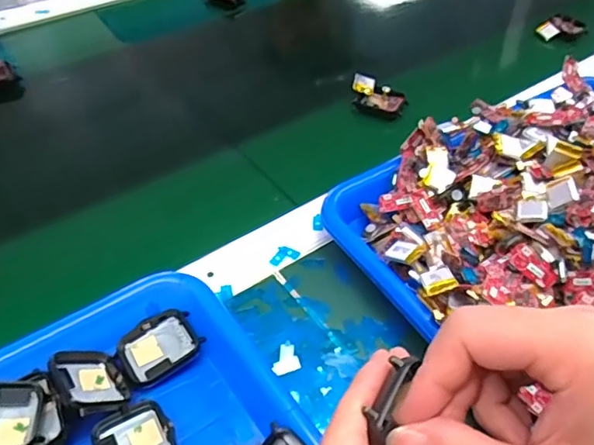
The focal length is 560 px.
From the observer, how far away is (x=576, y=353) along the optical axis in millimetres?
176

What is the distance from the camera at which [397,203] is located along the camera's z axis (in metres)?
0.398

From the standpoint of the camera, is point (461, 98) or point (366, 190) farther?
point (461, 98)

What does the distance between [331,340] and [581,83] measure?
0.341 metres

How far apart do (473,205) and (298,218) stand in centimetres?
13.2

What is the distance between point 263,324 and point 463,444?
189mm

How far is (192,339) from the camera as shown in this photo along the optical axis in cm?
34.3

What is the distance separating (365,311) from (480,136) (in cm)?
18.1

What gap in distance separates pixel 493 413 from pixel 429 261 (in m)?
0.156

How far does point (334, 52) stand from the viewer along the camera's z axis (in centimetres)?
125.1

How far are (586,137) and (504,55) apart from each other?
105.8cm

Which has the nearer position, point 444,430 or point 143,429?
point 444,430

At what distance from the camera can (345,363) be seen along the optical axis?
1.131 ft

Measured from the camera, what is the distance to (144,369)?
13.14 inches

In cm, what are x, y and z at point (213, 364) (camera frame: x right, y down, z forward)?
(-5.0, 8.5, 33.8)

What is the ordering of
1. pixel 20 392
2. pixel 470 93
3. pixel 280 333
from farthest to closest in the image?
pixel 470 93 → pixel 280 333 → pixel 20 392

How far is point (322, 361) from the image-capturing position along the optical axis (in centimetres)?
34.7

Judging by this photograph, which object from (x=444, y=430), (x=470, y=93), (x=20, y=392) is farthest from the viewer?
(x=470, y=93)

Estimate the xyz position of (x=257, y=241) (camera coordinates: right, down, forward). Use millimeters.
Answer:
(-29, 14, 415)

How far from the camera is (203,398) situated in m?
0.329

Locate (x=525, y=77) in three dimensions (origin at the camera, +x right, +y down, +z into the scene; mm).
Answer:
(542, -346, 1290)

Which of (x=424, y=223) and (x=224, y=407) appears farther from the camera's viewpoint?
(x=424, y=223)

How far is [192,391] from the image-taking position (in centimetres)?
33.1
